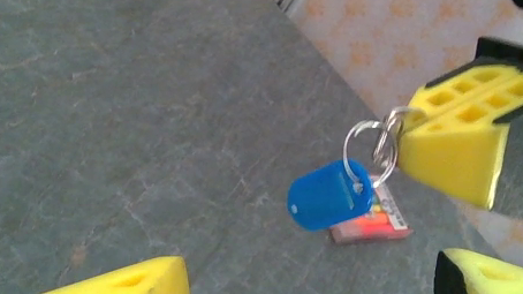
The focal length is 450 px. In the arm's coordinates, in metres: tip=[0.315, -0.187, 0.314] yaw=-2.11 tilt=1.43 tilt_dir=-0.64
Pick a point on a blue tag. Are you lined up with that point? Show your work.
Blue tag: pixel (324, 197)
Going straight down, the gripper lands: below the image
Error right in the image ≈ 0.027 m
Error up in the image ≈ 0.063 m
Image right, in the arm's axes = (cos(yaw), sin(yaw)) = (cos(-2.11), sin(-2.11)) = (-0.513, -0.858)
Image up, in the arm's axes = (-sin(yaw), cos(yaw)) = (0.858, -0.513)
Move = error right × image right + error up × image up = 0.027 × (-0.513, -0.858) + 0.063 × (0.858, -0.513) = (0.040, -0.055) m
Target = tip + move = (0.315, -0.187) + (0.040, -0.055) = (0.355, -0.242) m
Distance to move = √(0.040² + (-0.055)²) = 0.068 m
Lined up (within 0.02 m)? 0.068 ≥ 0.02, so no
